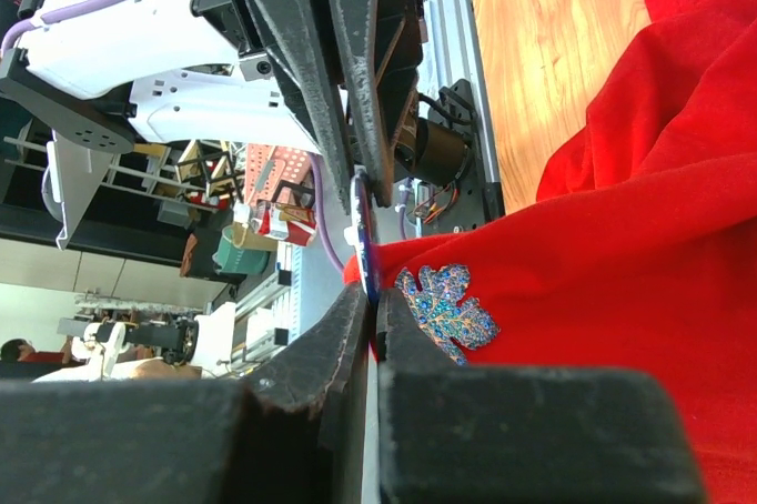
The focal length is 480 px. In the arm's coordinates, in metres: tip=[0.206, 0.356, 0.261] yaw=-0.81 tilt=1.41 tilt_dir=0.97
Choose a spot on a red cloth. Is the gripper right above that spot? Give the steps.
Red cloth: at (727, 298)
Where the gripper would land: (655, 352)
Gap right in the image ≈ 0.031 m
Gap up in the image ≈ 0.026 m
Image right, in the arm's axes = (cos(yaw), sin(yaw)) = (cos(-0.81), sin(-0.81)) = (0.689, -0.724)
Image up, in the arm's axes = (-sin(yaw), cos(yaw)) = (0.724, 0.689)
Move = gap right · image right + gap up · image up = 0.031 · (0.689, -0.724) + 0.026 · (0.724, 0.689) = (0.040, -0.005) m
New position = tip + move = (0.206, 0.356) + (0.040, -0.005) = (0.246, 0.351) m
Distance to move = √(0.040² + (-0.005)²) = 0.040 m
Lined up (within 0.02 m)? 0.040 ≥ 0.02, so no
